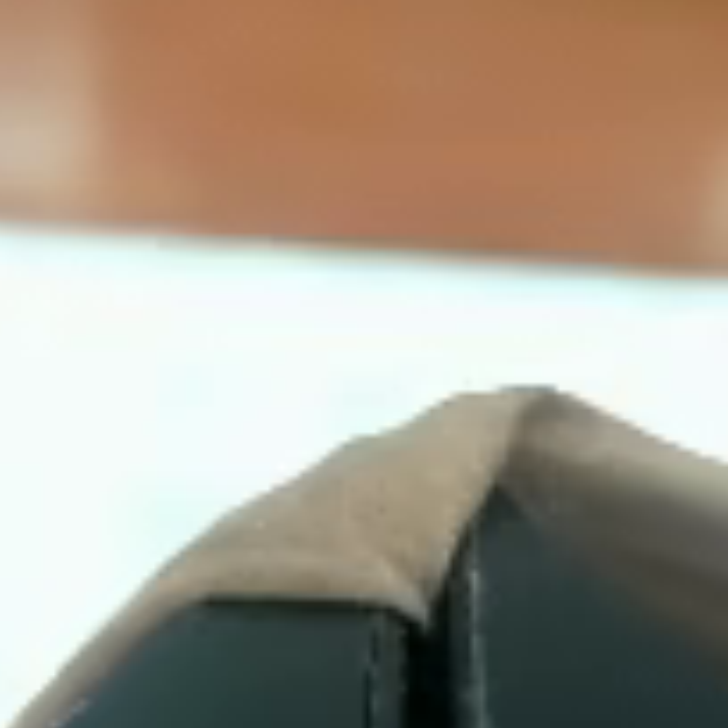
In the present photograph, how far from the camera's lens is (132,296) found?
2.541 feet

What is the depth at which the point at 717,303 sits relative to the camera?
80.6 cm

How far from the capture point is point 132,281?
779mm

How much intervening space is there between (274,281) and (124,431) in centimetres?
10.6

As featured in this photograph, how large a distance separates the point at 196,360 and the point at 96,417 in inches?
2.02

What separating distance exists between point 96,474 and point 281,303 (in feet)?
0.398

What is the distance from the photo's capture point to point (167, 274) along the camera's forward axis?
0.784 metres

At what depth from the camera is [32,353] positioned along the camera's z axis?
0.750 metres

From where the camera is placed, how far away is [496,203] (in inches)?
32.52

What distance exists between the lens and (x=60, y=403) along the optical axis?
73.5cm

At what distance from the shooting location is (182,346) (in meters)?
0.759

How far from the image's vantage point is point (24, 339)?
0.754m

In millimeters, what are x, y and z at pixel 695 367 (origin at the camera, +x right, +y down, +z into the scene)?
(152, 2, 781)

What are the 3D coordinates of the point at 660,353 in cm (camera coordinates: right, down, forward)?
(13.6, -0.5, 78.5)

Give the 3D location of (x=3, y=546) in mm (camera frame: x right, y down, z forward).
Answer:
(-142, 72, 690)
